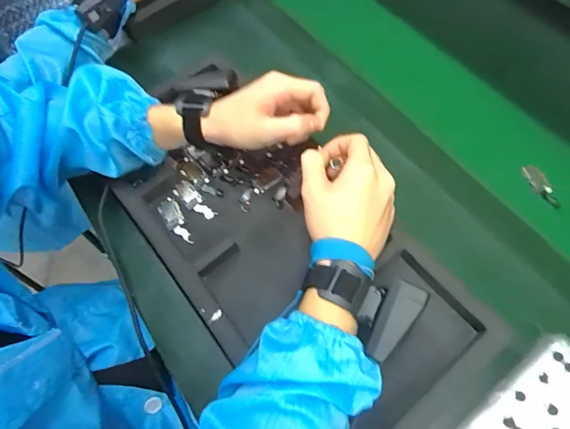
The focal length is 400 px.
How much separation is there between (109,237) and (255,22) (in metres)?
0.384

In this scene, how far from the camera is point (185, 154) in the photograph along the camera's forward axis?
494 mm

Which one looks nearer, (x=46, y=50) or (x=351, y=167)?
(x=351, y=167)

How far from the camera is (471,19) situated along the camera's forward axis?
2.292 ft

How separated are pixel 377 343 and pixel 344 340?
0.118 ft

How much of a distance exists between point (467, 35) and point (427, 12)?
0.276 ft

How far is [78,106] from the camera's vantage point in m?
0.418

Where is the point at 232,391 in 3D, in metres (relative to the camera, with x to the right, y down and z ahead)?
(-0.041, 0.138, 0.314)

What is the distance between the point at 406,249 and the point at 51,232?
0.626m

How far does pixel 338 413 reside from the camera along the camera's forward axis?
0.303m

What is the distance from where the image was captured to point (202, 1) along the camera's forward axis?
61.0cm

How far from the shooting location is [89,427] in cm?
29.1

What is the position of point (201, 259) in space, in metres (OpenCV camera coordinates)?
(-0.089, 0.047, 0.425)

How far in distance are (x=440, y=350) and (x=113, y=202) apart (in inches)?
14.84

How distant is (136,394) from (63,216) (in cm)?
39.1

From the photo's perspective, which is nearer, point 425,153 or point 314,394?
point 314,394

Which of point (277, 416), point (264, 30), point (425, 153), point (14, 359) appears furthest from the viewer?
point (264, 30)

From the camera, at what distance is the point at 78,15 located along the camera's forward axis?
51.8 centimetres

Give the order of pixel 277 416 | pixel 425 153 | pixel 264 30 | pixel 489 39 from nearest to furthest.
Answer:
1. pixel 277 416
2. pixel 425 153
3. pixel 264 30
4. pixel 489 39

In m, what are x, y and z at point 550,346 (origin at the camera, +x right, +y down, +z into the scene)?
(0.232, 0.116, 0.353)

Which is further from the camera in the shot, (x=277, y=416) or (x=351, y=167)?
(x=351, y=167)

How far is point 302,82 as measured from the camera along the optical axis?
0.405 meters

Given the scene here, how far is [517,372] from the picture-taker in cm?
34.9
